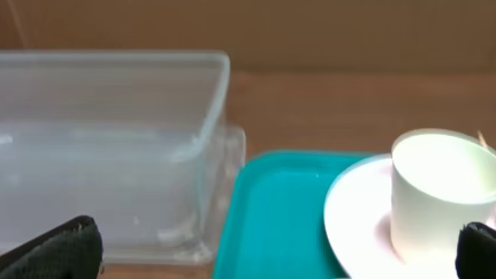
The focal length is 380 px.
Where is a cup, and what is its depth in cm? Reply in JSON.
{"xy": [452, 173], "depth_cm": 28.0}
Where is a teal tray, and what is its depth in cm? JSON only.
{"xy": [275, 258], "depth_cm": 29.4}
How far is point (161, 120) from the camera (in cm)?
43.8
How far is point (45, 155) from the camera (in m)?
0.253
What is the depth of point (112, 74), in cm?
40.9
